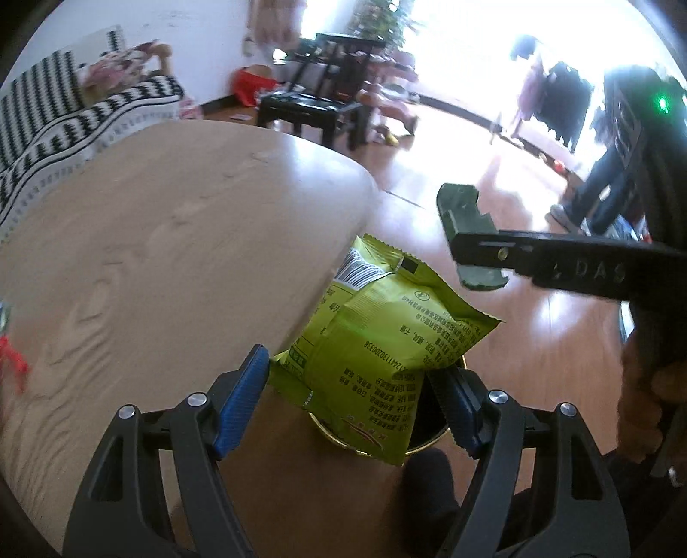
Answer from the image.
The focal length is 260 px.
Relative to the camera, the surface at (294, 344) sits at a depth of 9 centimeters.
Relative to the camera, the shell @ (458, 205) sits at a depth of 17 centimeters.
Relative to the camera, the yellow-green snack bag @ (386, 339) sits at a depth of 8 centimeters.
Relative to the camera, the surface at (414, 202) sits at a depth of 104 centimeters.
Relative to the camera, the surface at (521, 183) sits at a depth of 152 centimeters.
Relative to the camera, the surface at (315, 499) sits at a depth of 39 centimeters.
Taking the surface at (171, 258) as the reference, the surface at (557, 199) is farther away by 137 centimeters.
